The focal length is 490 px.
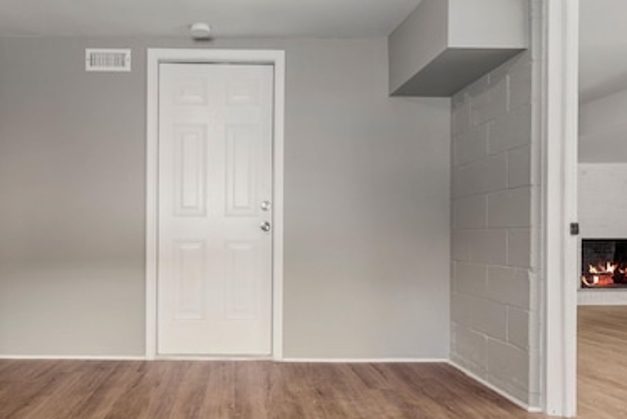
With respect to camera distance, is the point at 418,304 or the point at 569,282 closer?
the point at 569,282

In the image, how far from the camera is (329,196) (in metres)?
3.56

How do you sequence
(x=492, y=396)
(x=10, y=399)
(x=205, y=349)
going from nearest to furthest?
(x=10, y=399), (x=492, y=396), (x=205, y=349)

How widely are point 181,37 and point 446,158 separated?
205 centimetres

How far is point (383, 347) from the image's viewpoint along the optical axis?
3.56 meters

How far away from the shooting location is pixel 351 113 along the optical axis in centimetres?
362

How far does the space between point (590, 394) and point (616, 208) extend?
17.7 ft

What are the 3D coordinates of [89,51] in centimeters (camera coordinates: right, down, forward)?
(-159, -112, 334)

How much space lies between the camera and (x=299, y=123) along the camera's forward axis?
3.56m

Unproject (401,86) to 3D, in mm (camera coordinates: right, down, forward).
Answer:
(551, -806, 3440)

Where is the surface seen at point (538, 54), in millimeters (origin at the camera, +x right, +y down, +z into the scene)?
(1109, -776, 2764)

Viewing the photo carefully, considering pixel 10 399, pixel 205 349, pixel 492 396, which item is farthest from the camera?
pixel 205 349

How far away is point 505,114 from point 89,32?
8.92 ft

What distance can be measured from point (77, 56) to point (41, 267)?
1.52 metres

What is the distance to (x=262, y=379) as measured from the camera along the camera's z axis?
2.99 meters

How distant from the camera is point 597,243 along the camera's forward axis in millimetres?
7754

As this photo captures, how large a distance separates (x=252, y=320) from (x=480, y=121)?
1976 mm

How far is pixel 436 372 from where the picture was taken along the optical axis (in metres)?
3.32

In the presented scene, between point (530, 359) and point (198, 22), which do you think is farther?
point (198, 22)

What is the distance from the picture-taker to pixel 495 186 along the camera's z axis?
122 inches

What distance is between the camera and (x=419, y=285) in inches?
143

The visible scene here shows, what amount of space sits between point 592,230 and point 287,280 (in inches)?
224

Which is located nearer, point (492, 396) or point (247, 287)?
point (492, 396)
